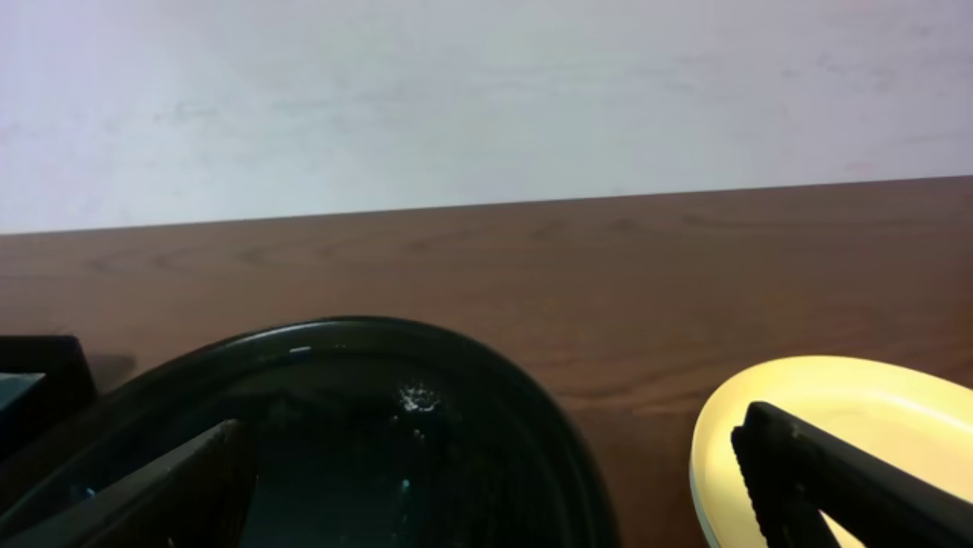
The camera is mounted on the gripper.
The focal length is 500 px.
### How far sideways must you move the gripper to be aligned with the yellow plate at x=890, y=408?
233 millimeters to the right, more or less.

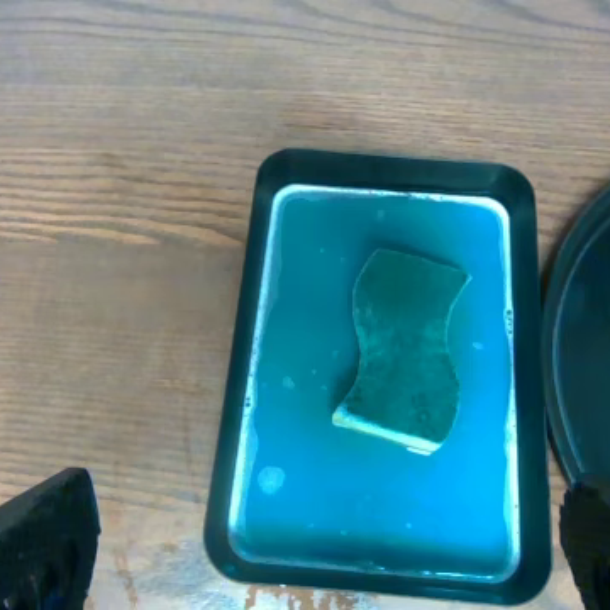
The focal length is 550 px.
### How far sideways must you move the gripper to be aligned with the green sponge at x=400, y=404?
41 millimeters to the right, more or less.

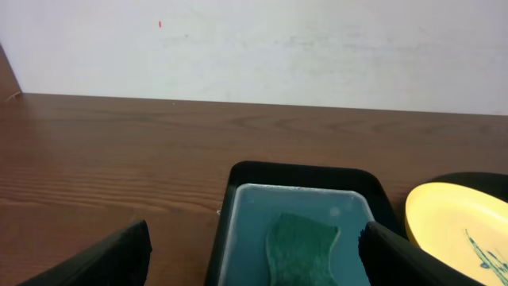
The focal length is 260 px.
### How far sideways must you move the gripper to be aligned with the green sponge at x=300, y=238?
44 millimeters to the right, more or less.

